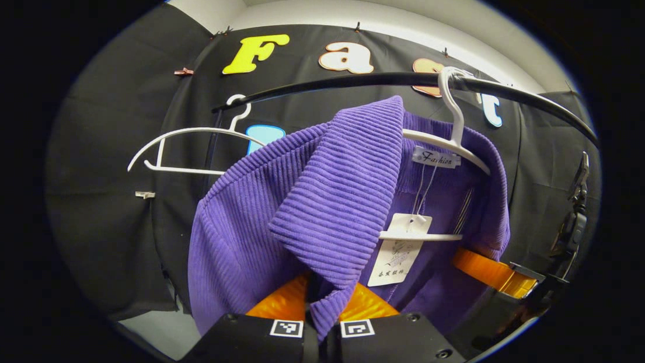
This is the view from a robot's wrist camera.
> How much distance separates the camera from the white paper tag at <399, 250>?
Looks like 143 millimeters.
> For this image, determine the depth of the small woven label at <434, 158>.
It's roughly 133 millimeters from the lens.
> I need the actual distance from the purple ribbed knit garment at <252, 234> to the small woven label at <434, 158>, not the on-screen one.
Looks like 151 millimeters.
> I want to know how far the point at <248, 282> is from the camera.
The depth is 112 millimeters.
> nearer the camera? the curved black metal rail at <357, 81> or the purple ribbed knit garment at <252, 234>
The purple ribbed knit garment is nearer the lens.
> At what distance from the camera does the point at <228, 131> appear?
Roughly 332 millimeters.
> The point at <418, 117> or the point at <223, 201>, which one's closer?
The point at <223, 201> is nearer.
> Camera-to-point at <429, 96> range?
It's 626 millimeters away.
